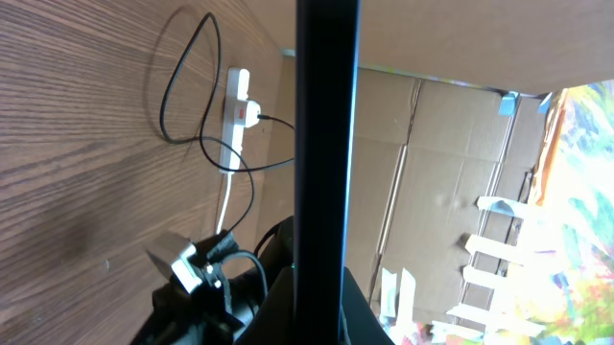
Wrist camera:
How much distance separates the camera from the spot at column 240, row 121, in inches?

22.8in.

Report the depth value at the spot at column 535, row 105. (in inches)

I'd estimate 37.5in.

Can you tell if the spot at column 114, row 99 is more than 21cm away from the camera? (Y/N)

Y

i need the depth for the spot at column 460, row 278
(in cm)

It's about 106.4cm away.

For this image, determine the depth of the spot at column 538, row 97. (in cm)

I'd say 95.0cm.

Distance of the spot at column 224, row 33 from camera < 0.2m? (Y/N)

N

